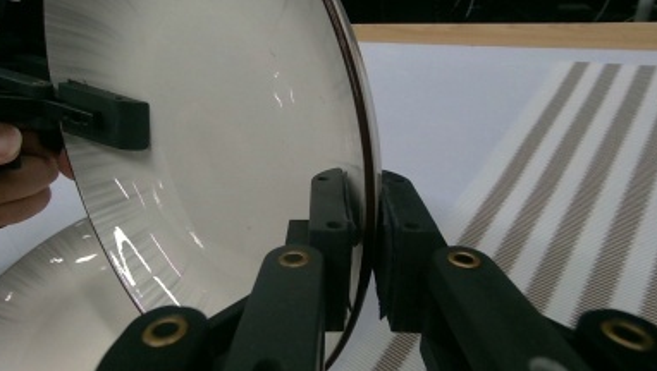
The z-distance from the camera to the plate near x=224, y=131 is 6 inches.
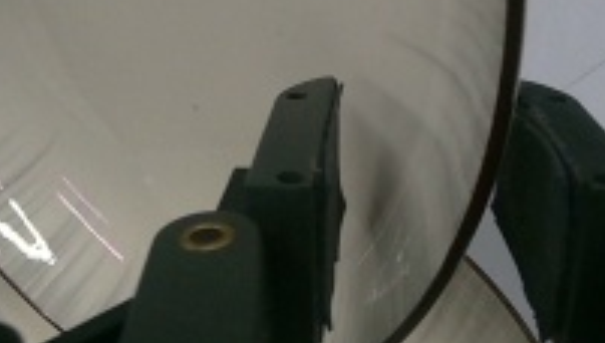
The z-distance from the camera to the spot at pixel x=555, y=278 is 3 inches.
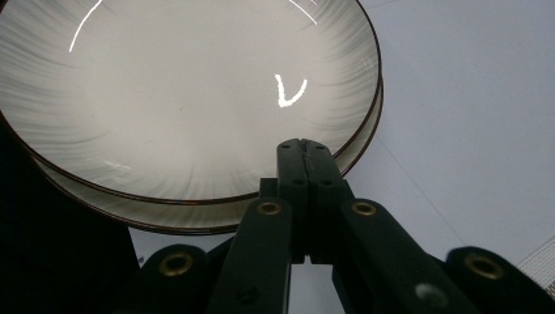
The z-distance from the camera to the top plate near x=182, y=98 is 7 inches.
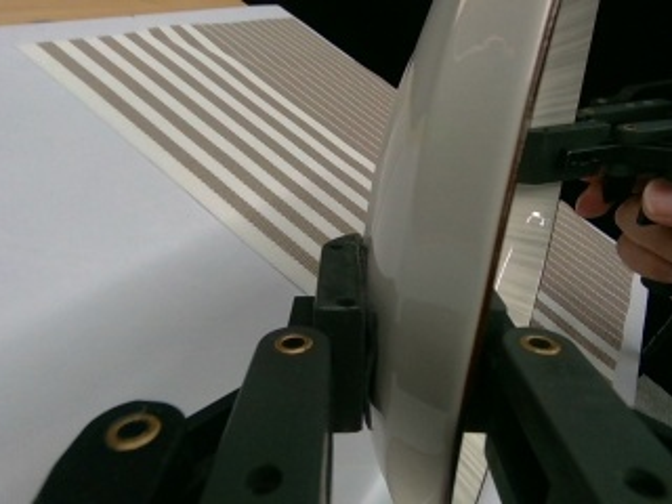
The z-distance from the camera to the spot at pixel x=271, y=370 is 3 inches.
